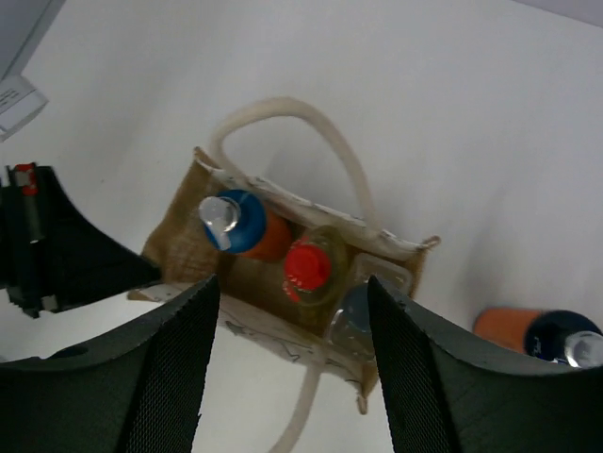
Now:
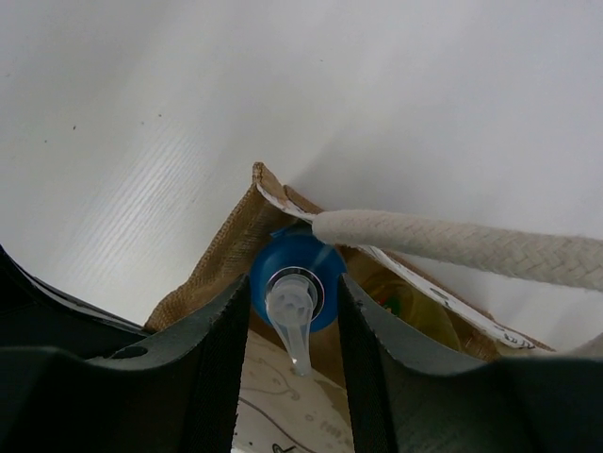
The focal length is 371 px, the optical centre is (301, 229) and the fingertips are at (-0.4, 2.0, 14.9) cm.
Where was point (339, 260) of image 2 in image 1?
[257, 203]
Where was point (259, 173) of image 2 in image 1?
[197, 152]
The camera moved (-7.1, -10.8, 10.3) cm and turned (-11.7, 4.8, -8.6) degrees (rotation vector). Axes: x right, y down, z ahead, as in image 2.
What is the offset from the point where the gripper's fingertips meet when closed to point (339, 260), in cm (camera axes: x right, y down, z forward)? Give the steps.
In image 1: (257, 203)
Lens distortion: small
Corrected for the turn = (257, 203) rotated by (11.7, -4.8, 8.6) degrees = (233, 115)
Disparity in y = 115 - 260 = -145 px
Pixels from centre = 115 - 229 = -114 px
Depth = (focal length × move down - pixels from centre × move ahead) / disparity = (371 × (-10.8) - (-114) × 10.3) / (-145) = (-4006.8 - (-1174.2)) / (-145) = -2832.6 / (-145) = 19.5 cm
Right of the camera = (x - centre x) × depth / focal length = (339 - 301) × 19.5 / 371 = 2.0 cm
Down from the camera = (y - centre y) × depth / focal length = (260 - 229) × 19.5 / 371 = 1.6 cm
Offset = (right, down, depth) - fingertips = (2.0, 1.6, 19.5) - (-0.4, 2.0, 14.9) = (2.4, -0.4, 4.6) cm
Between the fingers? no
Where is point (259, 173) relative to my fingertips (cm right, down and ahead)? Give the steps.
In image 1: (197, 152)
Lens distortion: small
Corrected for the turn = (197, 152) rotated by (11.7, -4.8, 8.6) degrees = (174, 46)
Disparity in y = 46 - 173 = -127 px
Pixels from centre = 46 - 229 = -183 px
Depth = (focal length × move down - pixels from centre × move ahead) / disparity = (371 × (-10.8) - (-183) × 10.3) / (-127) = (-4006.8 - (-1884.9)) / (-127) = -2121.9 / (-127) = 16.7 cm
Right of the camera = (x - centre x) × depth / focal length = (259 - 301) × 16.7 / 371 = -1.9 cm
Down from the camera = (y - centre y) × depth / focal length = (173 - 229) × 16.7 / 371 = -2.5 cm
Offset = (right, down, depth) - fingertips = (-1.9, -2.5, 16.7) - (-0.4, 2.0, 14.9) = (-1.5, -4.5, 1.8) cm
Between the fingers? no
